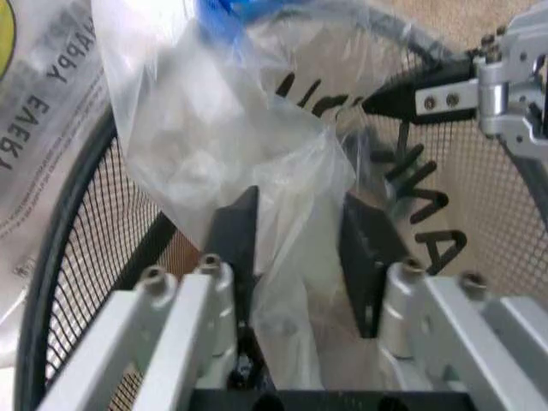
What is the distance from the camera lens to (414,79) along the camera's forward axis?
0.151 metres

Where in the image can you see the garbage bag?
(248,145)

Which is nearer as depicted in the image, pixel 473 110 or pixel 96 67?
pixel 473 110

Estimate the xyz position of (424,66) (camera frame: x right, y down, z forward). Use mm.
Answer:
(82, -58, 150)

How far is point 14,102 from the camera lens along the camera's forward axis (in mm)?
233

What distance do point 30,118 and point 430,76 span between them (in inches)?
12.31

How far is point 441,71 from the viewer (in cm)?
14.3

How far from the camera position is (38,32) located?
0.825 ft

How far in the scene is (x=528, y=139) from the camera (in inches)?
4.43

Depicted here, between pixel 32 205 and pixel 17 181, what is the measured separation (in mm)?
20

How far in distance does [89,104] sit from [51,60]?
0.132 feet

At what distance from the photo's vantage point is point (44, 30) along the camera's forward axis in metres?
0.256

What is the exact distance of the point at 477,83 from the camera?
12.8 centimetres

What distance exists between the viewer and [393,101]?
16.1cm

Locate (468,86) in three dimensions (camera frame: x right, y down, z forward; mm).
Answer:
(94, -45, 132)

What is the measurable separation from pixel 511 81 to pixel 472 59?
24mm
